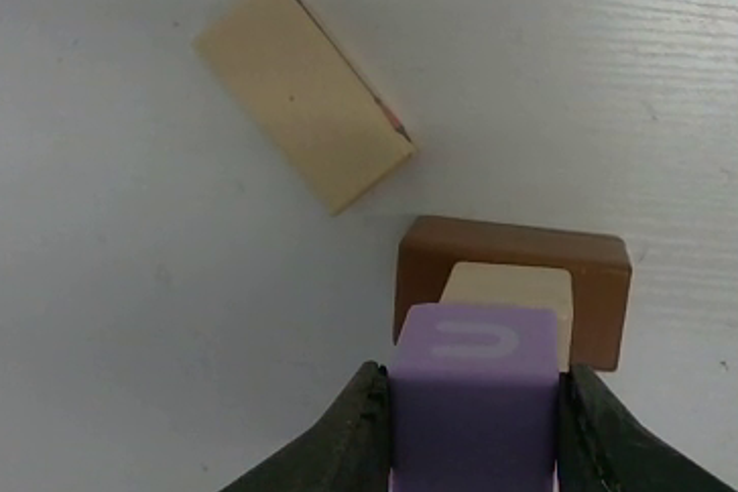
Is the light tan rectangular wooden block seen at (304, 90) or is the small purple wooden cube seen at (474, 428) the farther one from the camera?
The light tan rectangular wooden block
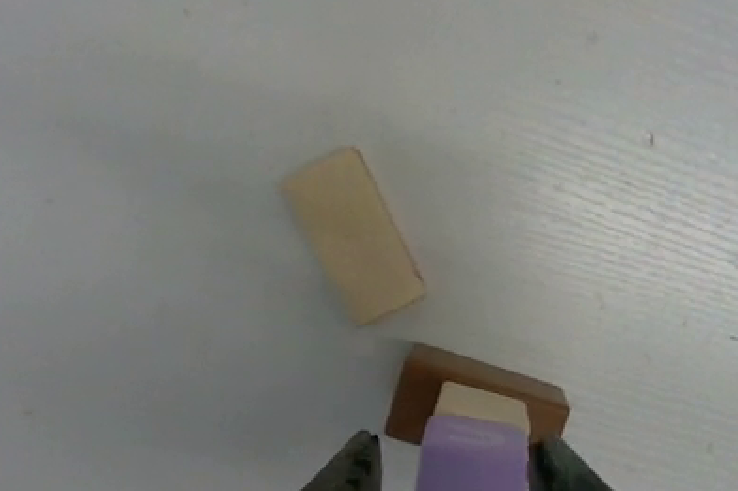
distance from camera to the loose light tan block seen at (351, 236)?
10in
